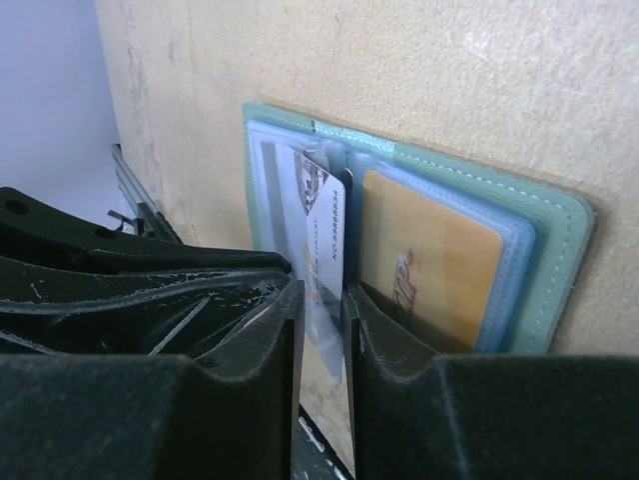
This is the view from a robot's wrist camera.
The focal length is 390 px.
(1) Which way should the wrist camera pan, right or left, to push the gold card @ column 429, row 257 out of the image soonest?
Solution: left
(2) To get the gold card @ column 429, row 257 more centred, should the arm rotate the camera a bit left?
Solution: no
(3) Nudging the grey-green folding card holder @ column 560, row 215 so it sits nearer the image's vertical centre line means moving it which way, left or right?
Solution: left
